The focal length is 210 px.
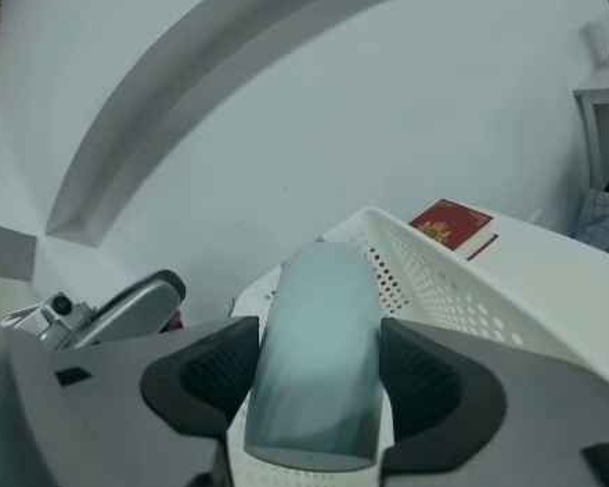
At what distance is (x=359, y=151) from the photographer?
0.52m

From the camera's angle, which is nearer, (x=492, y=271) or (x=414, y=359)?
(x=414, y=359)

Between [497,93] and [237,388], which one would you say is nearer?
[237,388]

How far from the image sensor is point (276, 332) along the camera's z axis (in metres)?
0.09

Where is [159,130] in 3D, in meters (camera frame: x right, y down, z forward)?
(-0.442, -0.322, 0.512)

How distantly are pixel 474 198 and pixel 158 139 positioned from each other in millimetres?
1012

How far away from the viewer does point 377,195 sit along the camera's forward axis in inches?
22.13

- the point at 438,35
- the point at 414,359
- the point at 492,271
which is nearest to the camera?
the point at 414,359

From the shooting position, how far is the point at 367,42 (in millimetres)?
395

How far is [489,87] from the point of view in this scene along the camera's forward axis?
1.322 ft

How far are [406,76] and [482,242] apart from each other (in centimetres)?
47.7

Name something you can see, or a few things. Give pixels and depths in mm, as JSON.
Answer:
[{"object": "pale blue-grey cup", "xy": [317, 310], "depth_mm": 90}]

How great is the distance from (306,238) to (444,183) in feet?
1.50

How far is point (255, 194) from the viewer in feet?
1.90

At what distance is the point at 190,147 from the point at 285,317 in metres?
0.62

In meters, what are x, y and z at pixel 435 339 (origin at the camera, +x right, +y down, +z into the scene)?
(0.044, 0.034, 0.062)

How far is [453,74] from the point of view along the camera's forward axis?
0.40m

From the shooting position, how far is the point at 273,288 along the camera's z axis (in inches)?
13.67
